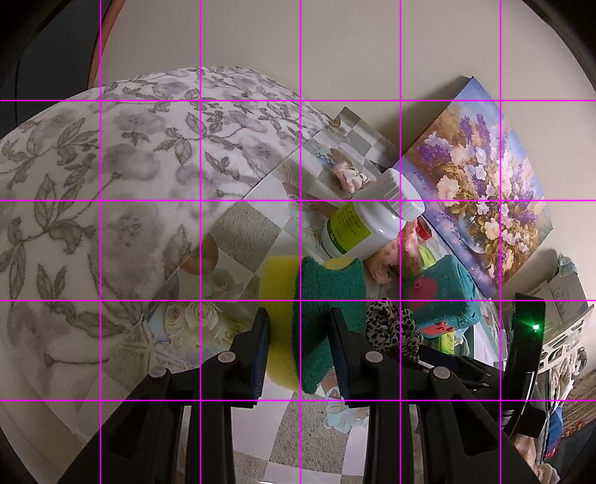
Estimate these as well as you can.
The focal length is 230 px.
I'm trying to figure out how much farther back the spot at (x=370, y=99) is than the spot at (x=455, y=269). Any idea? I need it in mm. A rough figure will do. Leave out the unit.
259
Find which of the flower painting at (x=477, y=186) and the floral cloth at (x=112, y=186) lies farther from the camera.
flower painting
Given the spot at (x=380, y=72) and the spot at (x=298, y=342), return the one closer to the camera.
spot at (x=298, y=342)
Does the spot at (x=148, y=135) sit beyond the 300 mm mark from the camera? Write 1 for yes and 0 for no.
0
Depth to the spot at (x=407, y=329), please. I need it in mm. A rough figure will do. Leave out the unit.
185
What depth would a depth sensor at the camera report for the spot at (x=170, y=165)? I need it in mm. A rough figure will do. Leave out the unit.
179
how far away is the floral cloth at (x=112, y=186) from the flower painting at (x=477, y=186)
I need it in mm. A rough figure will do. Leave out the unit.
703
